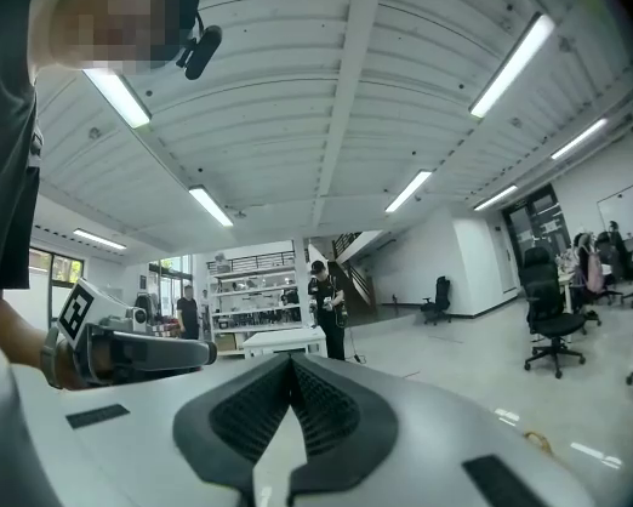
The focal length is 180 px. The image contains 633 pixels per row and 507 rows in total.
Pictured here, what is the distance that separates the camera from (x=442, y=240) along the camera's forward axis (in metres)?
4.185

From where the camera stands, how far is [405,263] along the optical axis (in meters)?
5.339

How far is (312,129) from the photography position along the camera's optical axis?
6.048ft

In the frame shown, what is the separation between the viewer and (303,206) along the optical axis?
343.0 cm

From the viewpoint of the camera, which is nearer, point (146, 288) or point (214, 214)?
point (214, 214)

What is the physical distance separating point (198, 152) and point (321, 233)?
3.148 m

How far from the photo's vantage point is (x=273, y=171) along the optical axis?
2.381 m

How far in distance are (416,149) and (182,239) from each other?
16.038ft

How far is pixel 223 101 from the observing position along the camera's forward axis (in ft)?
4.129

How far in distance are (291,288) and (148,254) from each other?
4009 mm

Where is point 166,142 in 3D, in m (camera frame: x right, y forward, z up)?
(-1.555, 1.399, 1.233)

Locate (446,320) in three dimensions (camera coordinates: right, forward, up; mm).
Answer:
(3224, 3847, -1579)

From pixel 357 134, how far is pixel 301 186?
3.854 feet

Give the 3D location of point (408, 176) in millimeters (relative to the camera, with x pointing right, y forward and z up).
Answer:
(1623, 2969, 1353)

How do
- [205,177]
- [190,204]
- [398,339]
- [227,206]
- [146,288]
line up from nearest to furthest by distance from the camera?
[205,177], [190,204], [227,206], [398,339], [146,288]

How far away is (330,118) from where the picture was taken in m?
1.735

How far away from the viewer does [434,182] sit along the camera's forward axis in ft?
10.349

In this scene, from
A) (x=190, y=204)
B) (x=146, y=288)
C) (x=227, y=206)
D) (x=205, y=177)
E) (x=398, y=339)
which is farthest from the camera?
(x=146, y=288)

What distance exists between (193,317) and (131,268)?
338.0 centimetres

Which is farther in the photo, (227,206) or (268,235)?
(268,235)

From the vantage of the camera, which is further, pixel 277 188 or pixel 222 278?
pixel 222 278

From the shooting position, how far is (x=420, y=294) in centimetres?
485.3

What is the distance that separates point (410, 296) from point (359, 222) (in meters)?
2.782
